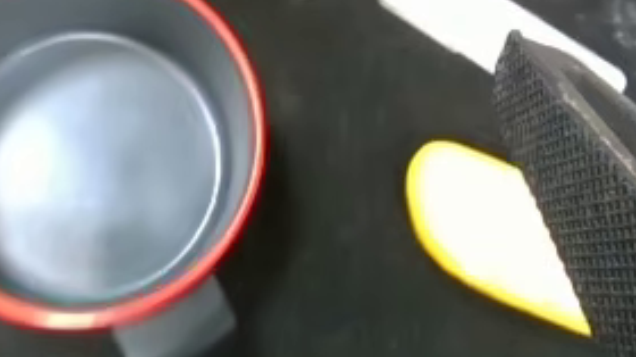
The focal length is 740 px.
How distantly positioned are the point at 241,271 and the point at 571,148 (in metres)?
0.25

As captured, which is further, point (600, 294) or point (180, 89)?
point (180, 89)

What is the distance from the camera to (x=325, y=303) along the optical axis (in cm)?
35.0

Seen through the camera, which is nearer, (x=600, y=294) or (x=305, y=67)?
(x=600, y=294)

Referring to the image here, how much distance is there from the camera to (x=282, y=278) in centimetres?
34.7

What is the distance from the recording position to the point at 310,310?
0.35 meters

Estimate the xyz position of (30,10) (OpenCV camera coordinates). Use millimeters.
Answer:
(-126, -73, 302)

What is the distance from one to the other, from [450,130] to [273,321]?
0.13m

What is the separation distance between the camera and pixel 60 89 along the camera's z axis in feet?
1.11

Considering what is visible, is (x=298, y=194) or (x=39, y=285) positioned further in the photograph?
(x=298, y=194)

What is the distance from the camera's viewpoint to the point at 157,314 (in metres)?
0.28

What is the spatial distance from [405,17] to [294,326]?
162 millimetres

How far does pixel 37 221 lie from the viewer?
324mm

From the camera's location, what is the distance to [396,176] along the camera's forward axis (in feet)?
1.21

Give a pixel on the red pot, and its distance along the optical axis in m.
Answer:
(82, 171), 0.334 m

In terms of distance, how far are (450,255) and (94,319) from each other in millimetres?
155

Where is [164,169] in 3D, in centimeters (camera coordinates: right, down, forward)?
(-7.2, -0.4, 34.2)

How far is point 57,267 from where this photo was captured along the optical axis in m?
0.32
